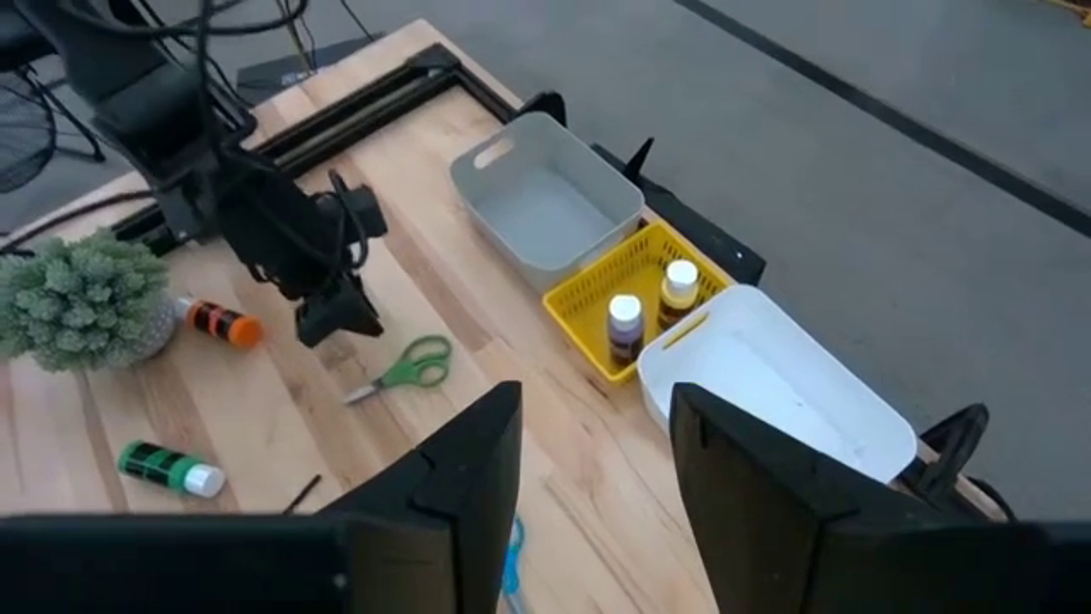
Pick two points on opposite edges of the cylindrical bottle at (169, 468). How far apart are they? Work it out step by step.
Actual size ~ 10.4 cm
Edge pixels: (122, 453), (221, 485)
Apparent size = sqrt((221 - 122)**2 + (485 - 453)**2) = 104 px
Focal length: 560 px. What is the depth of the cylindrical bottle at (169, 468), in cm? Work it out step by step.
Distance from the camera = focal length * actual size / apparent size = 560 * 10.4 / 104 = 56.0 cm
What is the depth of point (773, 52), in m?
2.07
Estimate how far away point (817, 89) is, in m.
1.95
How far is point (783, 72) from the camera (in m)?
2.01
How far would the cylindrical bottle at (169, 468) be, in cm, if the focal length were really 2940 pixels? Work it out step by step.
Distance from the camera = focal length * actual size / apparent size = 2940 * 10.4 / 104 = 294.0 cm
